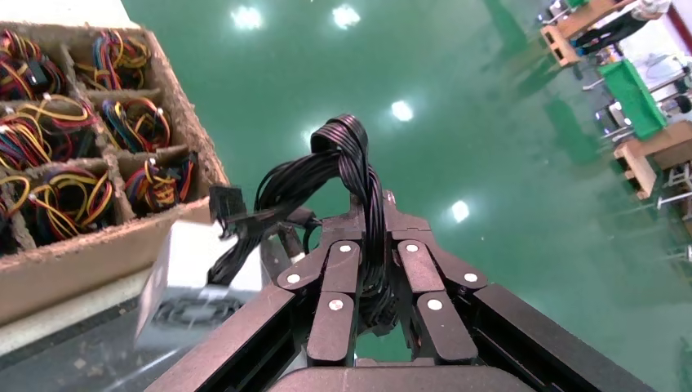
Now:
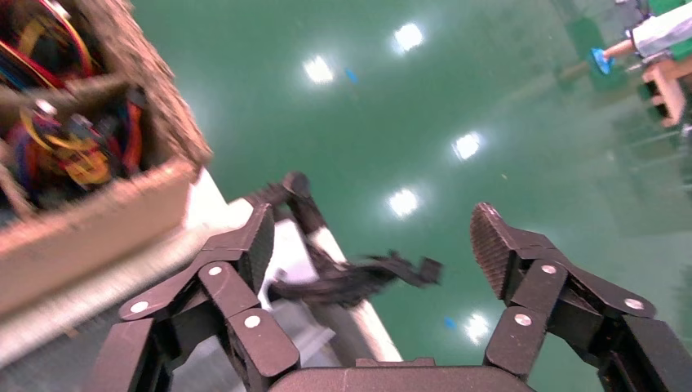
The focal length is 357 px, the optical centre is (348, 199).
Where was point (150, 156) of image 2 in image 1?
[192, 194]
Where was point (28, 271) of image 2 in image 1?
[124, 251]
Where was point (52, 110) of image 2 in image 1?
[154, 162]
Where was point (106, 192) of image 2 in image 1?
[172, 209]
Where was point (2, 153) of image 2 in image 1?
[123, 185]
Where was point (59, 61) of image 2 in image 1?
[152, 138]
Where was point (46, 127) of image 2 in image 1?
[152, 170]
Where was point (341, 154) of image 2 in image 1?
[334, 211]
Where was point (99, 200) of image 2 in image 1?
[169, 212]
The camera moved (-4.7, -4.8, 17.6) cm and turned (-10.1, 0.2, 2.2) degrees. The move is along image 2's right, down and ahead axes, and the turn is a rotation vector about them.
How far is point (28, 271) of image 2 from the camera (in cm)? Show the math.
Same point in image 1: (124, 251)
Lens distortion: small
Without the rotation = (124, 251) rotated by (10.1, -0.2, -2.2) degrees = (126, 196)
Shift in x = 126 - 28 = 98 px
Pixels from centre = 126 - 348 = -222 px
Depth = (focal length · move right - pixels from centre · move ahead) / shift = (357 · (-4.7) - (-222) · 17.6) / 98 = (-1677.9 - (-3907.2)) / 98 = 2229.3 / 98 = 22.7 cm
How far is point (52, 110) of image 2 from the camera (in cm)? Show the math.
Same point in image 1: (154, 162)
Lens distortion: small
Without the rotation = (154, 162) rotated by (10.1, -0.2, -2.2) degrees = (143, 104)
Shift in x = 143 - 52 = 91 px
Pixels from centre = 143 - 348 = -205 px
Depth = (focal length · move right - pixels from centre · move ahead) / shift = (357 · (-4.7) - (-205) · 17.6) / 91 = (-1677.9 - (-3608)) / 91 = 1930.1 / 91 = 21.2 cm
